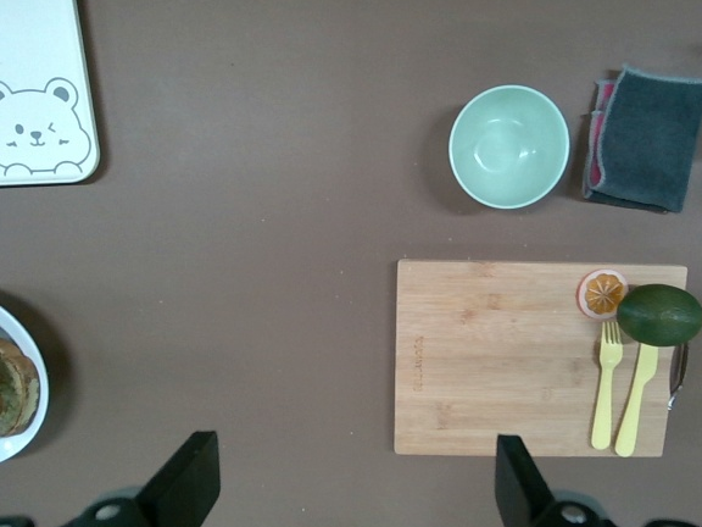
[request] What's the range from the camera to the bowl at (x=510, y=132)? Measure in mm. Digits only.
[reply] 498
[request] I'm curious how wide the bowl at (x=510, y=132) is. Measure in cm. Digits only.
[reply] 11.8
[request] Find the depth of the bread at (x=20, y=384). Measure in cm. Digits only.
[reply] 52.4
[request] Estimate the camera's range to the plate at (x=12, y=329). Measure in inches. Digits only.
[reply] 20.8
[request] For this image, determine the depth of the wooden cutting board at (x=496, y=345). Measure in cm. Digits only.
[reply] 54.6
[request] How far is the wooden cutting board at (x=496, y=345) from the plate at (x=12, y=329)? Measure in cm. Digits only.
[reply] 55.1
